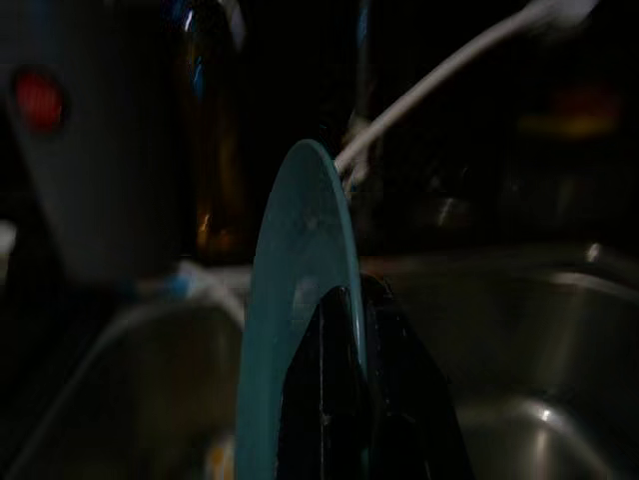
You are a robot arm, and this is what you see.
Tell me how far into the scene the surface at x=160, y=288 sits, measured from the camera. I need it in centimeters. Around 37.8 cm.
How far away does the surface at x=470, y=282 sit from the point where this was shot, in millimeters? Around 401 mm.
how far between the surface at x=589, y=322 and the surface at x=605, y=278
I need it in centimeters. Around 4.7 cm.
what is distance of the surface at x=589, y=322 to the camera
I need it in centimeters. Around 39.1 cm.
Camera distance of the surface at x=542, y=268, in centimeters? Around 40.8 cm.
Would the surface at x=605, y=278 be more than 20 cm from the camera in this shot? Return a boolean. True
